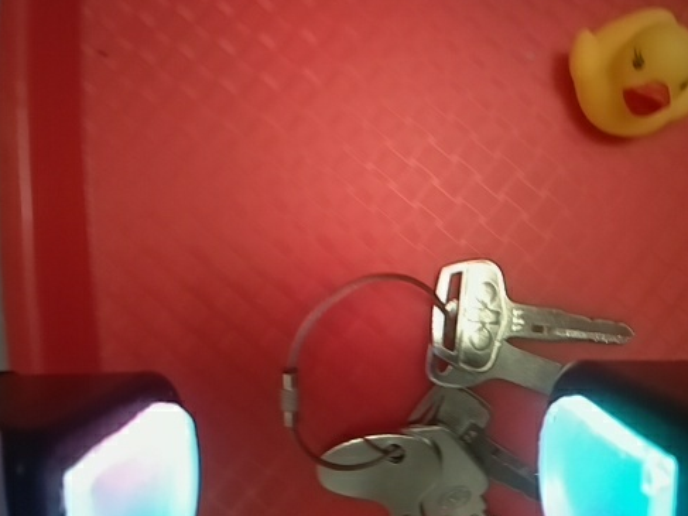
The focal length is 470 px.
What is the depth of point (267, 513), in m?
0.129
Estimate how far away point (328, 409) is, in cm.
12.8
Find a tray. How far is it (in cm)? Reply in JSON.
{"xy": [269, 99], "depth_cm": 13.0}
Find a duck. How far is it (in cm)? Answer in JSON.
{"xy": [639, 82], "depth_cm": 10.6}
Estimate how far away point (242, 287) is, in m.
0.130
